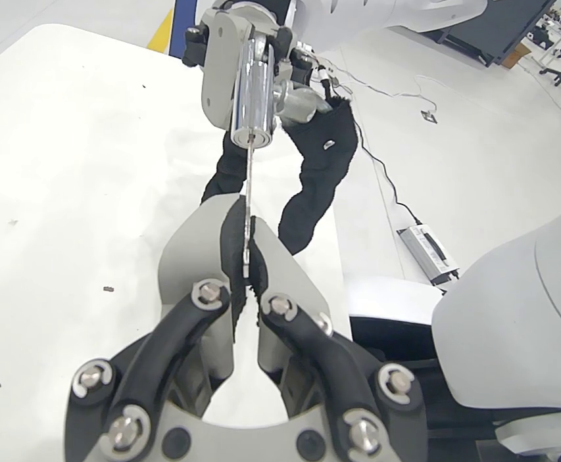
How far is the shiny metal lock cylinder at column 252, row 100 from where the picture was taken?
About 14.9 centimetres
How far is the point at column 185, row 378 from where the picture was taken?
About 7.8 centimetres
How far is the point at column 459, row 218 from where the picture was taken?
About 186.4 centimetres
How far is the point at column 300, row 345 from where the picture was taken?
About 8.4 centimetres
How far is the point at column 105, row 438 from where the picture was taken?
About 5.5 centimetres
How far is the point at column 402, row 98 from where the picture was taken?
About 260.2 centimetres
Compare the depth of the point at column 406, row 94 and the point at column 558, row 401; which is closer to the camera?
The point at column 558, row 401
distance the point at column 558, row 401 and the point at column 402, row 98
About 269.6 centimetres
